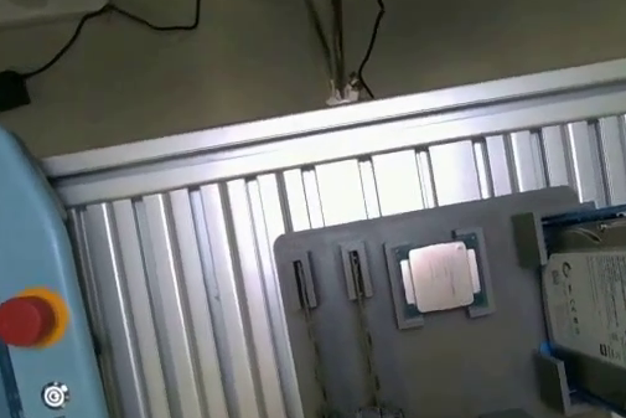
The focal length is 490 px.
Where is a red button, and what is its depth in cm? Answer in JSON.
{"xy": [24, 319], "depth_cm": 28.0}
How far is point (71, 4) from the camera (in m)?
1.154
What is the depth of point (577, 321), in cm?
28.2
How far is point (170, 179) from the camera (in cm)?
33.9
